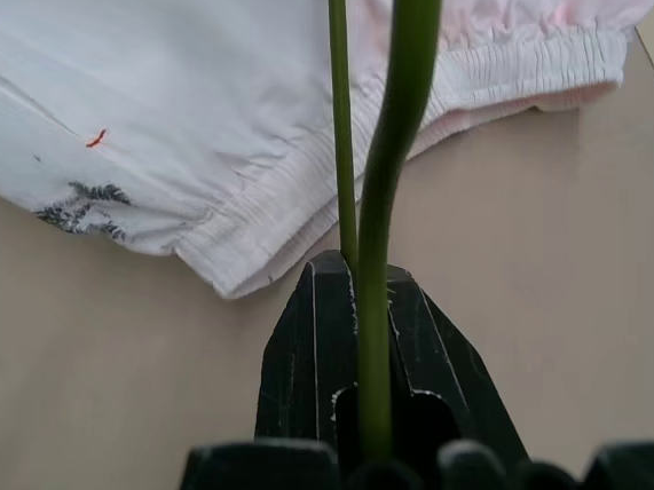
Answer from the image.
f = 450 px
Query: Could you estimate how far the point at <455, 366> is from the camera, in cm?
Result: 6.2 centimeters
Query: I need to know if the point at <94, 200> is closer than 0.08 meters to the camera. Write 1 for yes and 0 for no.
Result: 0
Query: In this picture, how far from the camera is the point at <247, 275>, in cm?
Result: 15.2 centimeters
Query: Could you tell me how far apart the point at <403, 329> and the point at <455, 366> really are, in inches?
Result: 0.4 inches
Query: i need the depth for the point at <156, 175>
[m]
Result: 0.148 meters
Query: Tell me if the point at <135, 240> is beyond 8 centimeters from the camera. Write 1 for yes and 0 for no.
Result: 1
